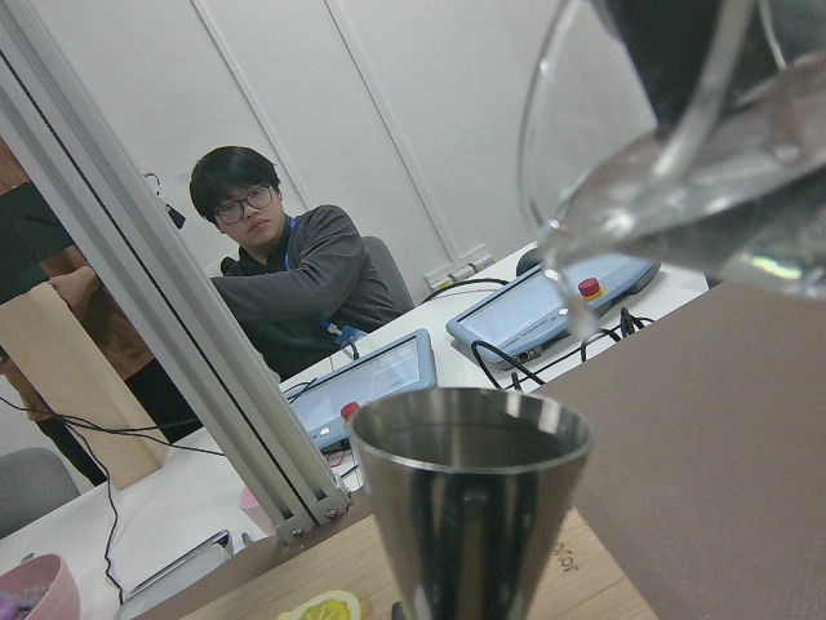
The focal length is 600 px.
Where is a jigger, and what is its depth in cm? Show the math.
Pixel: (471, 491)
Opposite edges: (371, 503), (571, 503)
Apparent size = 571 − 371 = 200 px
True size ≈ 4.8 cm
Distance = focal length × true size ÷ apparent size = 600 × 4.8 ÷ 200 = 14.4 cm
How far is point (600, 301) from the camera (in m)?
0.828
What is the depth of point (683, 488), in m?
0.387
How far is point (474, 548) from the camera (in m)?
0.137
